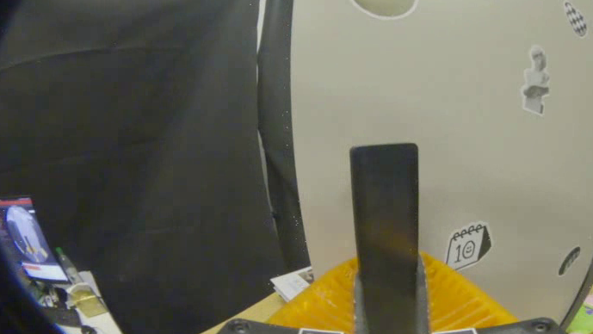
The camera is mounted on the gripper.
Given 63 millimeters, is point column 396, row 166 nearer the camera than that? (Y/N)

N

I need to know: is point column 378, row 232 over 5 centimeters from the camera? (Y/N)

Y

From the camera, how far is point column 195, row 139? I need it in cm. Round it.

~96 centimeters

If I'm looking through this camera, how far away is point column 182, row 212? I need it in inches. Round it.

~37 inches

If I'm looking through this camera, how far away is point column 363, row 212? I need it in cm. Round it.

~12 centimeters

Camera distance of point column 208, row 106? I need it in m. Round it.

~0.97 meters

